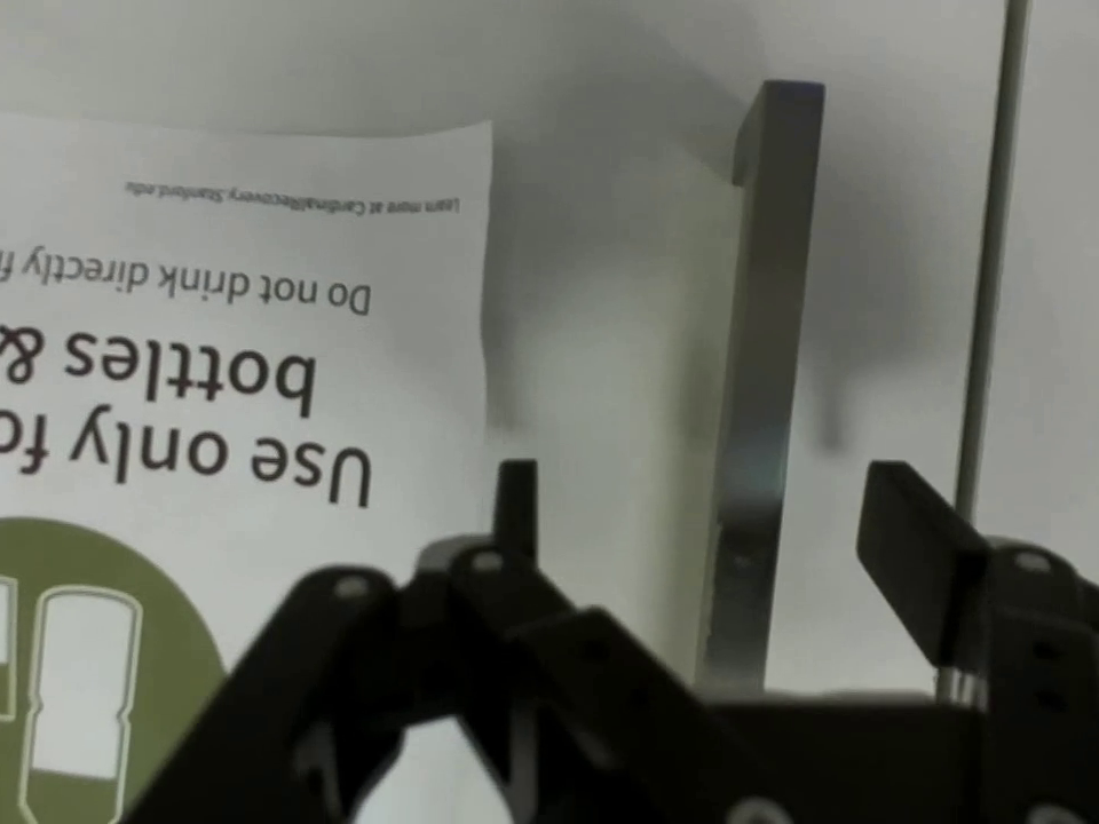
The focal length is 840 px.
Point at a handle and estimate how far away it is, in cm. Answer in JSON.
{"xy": [765, 298], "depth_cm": 16.9}
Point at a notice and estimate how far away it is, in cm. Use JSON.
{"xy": [149, 345], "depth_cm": 19.4}
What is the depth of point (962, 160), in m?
0.191
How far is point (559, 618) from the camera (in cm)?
10.1
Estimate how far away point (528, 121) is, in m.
0.194
